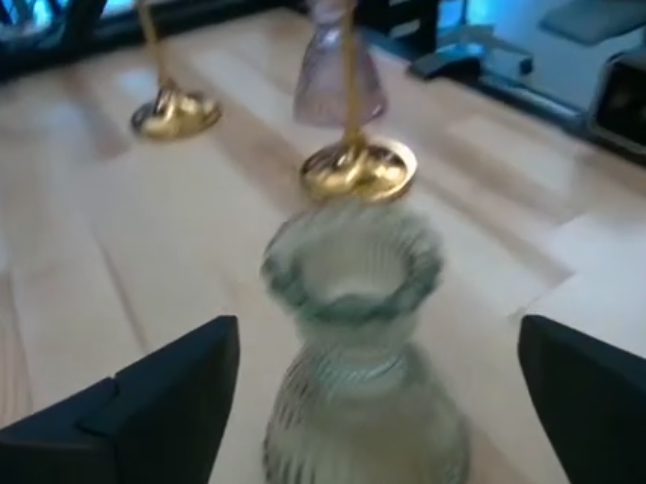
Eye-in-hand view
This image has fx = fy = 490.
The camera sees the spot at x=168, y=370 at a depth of 77 millimetres.
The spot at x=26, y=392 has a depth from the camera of 201 millimetres.
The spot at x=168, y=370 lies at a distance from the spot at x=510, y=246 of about 198 millimetres.
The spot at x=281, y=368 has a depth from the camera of 196 millimetres.
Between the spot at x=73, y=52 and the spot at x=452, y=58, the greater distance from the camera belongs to the spot at x=73, y=52.
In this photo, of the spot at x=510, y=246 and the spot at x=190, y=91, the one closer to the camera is the spot at x=510, y=246.
